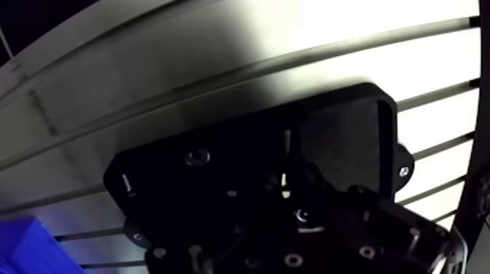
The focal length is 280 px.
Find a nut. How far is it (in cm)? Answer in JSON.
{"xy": [197, 157], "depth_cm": 18.3}
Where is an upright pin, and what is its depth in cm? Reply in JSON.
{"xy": [286, 142], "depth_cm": 17.2}
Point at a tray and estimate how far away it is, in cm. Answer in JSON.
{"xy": [364, 124], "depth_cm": 17.1}
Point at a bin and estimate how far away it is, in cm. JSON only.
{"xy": [29, 251], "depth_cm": 20.4}
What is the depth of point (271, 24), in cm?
14.6
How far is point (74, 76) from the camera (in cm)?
15.9
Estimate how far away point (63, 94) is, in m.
0.165
